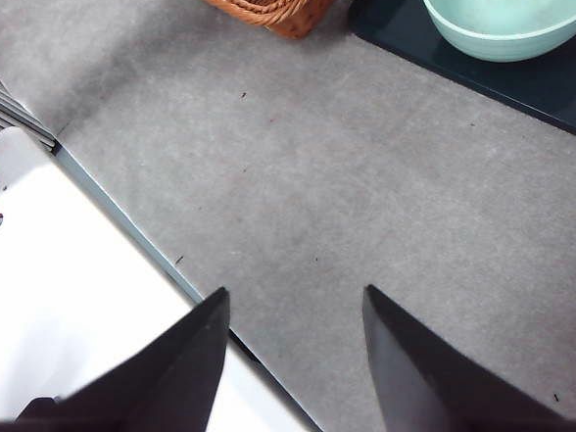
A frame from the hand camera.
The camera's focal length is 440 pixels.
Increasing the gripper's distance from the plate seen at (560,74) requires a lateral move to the left.
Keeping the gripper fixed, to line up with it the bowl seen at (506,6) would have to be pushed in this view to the left.
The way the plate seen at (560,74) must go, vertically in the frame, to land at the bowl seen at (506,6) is up.
